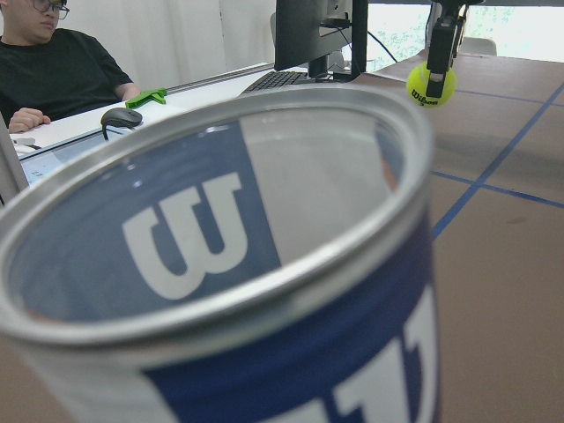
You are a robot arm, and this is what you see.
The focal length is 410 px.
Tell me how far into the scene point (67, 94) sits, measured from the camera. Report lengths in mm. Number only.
1405
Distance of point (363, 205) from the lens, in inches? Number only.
6.1
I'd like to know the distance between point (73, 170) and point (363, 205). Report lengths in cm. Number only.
10.2
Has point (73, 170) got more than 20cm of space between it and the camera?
no
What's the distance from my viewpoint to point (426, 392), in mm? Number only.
138
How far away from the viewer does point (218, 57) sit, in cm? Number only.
226.5
